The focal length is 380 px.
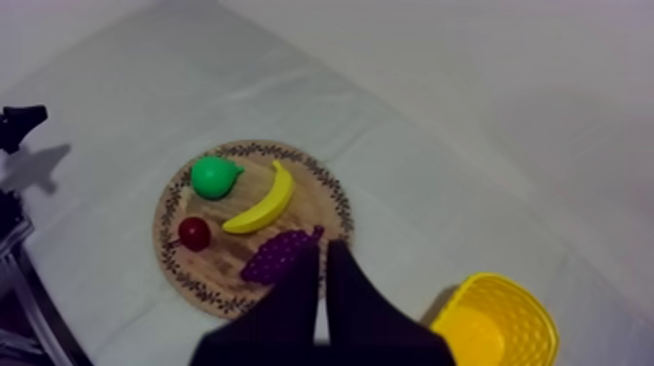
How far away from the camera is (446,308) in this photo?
1.409 ft

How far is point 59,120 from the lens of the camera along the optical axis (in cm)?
60.6

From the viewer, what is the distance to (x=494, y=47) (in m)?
0.541

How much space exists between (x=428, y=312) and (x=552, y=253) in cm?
28.4

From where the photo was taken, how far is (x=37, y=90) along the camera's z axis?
2.089 feet

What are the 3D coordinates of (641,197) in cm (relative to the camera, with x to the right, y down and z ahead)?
(51.1, 2.2, 48.5)

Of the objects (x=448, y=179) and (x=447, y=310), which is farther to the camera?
(x=448, y=179)

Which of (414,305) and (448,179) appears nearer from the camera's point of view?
(414,305)

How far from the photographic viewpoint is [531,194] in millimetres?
636

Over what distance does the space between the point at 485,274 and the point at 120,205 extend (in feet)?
1.819

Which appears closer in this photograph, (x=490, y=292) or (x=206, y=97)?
(x=490, y=292)

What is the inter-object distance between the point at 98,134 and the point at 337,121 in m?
0.457

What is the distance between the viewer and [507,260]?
1.948 feet

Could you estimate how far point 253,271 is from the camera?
0.493 metres

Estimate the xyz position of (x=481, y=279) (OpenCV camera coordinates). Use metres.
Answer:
(0.187, 0.125, 0.459)

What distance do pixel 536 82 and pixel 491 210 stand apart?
0.798ft

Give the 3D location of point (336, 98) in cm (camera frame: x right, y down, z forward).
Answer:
(-0.3, -16.6, 72.6)

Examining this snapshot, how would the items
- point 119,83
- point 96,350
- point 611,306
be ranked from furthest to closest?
point 119,83
point 611,306
point 96,350

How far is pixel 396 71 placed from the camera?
27.14 inches

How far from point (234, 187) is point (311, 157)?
0.138 m

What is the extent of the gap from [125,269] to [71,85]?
1.528 ft

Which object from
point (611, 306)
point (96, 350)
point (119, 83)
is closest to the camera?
point (96, 350)

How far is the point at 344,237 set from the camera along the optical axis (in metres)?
0.562
